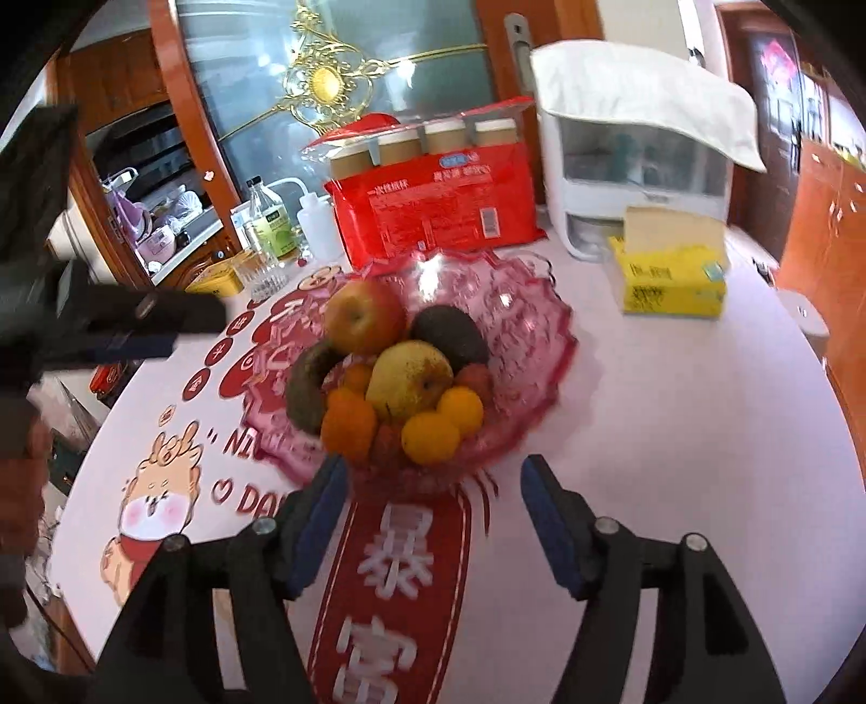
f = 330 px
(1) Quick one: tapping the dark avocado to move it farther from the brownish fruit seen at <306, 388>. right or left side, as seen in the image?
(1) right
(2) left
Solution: 2
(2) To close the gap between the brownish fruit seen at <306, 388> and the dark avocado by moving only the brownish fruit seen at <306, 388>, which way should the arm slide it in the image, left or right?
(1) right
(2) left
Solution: 1
